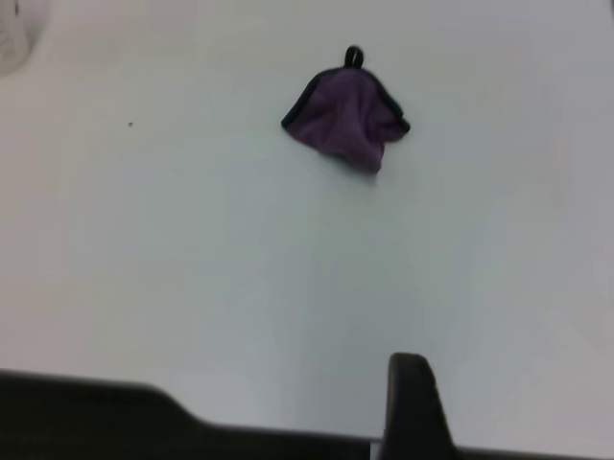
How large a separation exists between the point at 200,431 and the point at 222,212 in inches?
7.40

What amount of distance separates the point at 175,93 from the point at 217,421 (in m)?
0.318

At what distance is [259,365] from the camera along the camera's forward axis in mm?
466

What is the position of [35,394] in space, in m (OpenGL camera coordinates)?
(-0.202, -0.121, -0.448)

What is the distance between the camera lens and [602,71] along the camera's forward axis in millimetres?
631

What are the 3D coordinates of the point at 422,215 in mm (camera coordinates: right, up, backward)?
(111, 18, -538)

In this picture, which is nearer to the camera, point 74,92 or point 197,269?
point 197,269

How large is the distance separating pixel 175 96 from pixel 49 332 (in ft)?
0.829

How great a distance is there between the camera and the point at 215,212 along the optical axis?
524mm

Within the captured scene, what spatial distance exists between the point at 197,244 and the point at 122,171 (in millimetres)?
103

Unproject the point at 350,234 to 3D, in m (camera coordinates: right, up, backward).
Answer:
(0.044, 0.001, -0.524)

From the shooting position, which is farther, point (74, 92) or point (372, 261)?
point (74, 92)

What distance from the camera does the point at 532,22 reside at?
2.152 ft

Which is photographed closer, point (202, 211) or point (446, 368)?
point (446, 368)

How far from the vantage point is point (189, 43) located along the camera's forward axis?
1.996ft

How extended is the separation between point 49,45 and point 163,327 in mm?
325

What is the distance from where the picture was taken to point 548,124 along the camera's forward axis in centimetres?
59.4

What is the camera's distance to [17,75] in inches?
22.66

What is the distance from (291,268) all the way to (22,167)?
0.854 feet

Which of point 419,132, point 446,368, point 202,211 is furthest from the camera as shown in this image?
point 419,132

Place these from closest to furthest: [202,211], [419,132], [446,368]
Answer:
[446,368] < [202,211] < [419,132]

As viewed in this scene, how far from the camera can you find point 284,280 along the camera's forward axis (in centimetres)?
49.9

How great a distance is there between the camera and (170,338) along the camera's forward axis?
18.53 inches
